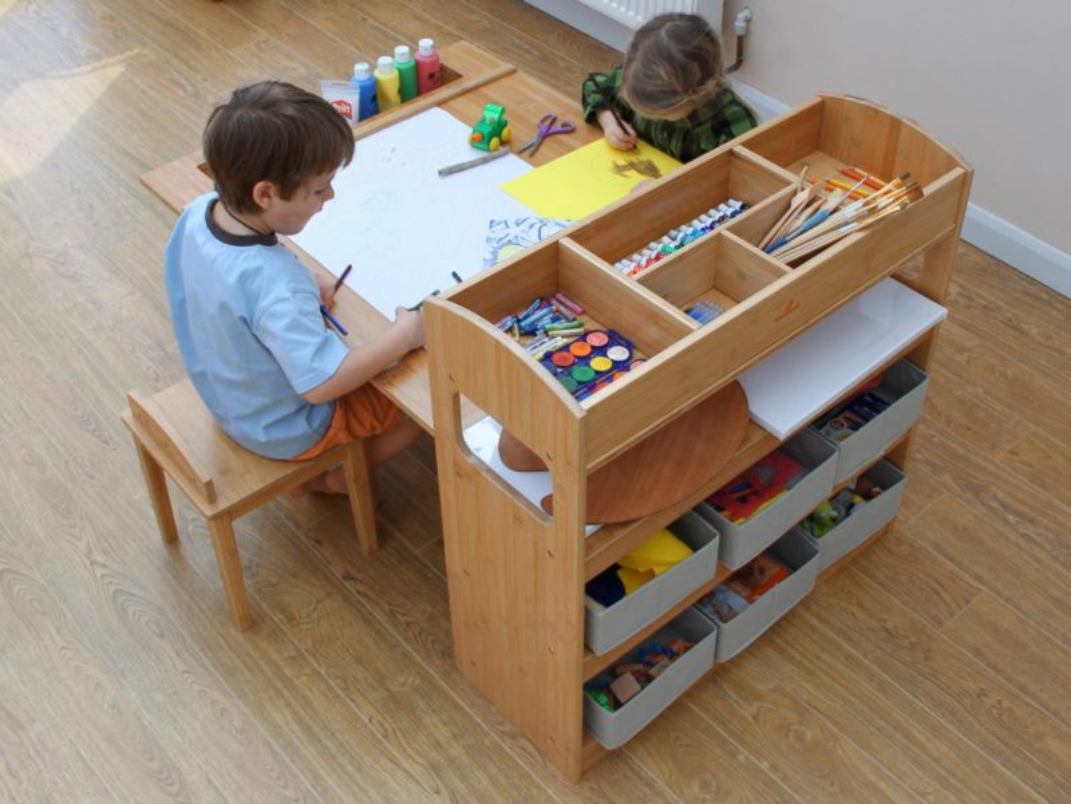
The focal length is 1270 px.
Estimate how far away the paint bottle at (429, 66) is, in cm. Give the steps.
Edges: (423, 38), (429, 92)
True size parallel to the image plane ~ 11.7 cm
Size in pixels = sqrt((429 - 423)**2 + (92 - 38)**2) = 54 px
Depth = focal length * true size / size in pixels = 1270 * 11.7 / 54 = 275.2 cm
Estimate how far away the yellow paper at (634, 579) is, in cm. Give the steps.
Edges: (618, 576), (655, 576)
True size parallel to the image plane ~ 6.1 cm
Size in pixels = 655 - 618 = 37 px
Depth = focal length * true size / size in pixels = 1270 * 6.1 / 37 = 209.4 cm
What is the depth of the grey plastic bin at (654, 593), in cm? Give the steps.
Edges: (585, 641), (716, 531)
True size parallel to the image plane ~ 27.9 cm
Size in pixels = sqrt((716 - 585)**2 + (641 - 531)**2) = 171 px
Depth = focal length * true size / size in pixels = 1270 * 27.9 / 171 = 207.2 cm
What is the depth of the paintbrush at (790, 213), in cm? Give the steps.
Edges: (809, 167), (762, 250)
True size parallel to the image plane ~ 15.2 cm
Size in pixels = sqrt((809 - 762)**2 + (250 - 167)**2) = 95 px
Depth = focal length * true size / size in pixels = 1270 * 15.2 / 95 = 203.2 cm
